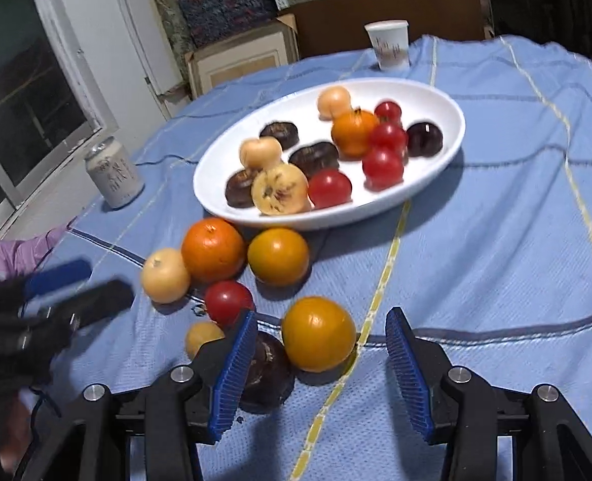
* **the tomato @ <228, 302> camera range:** 181 mm.
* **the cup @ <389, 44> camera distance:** 418 mm.
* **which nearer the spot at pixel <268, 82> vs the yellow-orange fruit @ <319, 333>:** The yellow-orange fruit @ <319, 333>.
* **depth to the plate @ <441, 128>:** 244 mm.
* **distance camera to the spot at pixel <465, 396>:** 63 mm.
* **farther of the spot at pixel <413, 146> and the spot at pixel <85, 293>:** The spot at pixel <413, 146>.
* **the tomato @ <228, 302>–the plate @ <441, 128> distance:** 227 mm.
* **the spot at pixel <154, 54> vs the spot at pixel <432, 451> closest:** The spot at pixel <432, 451>.
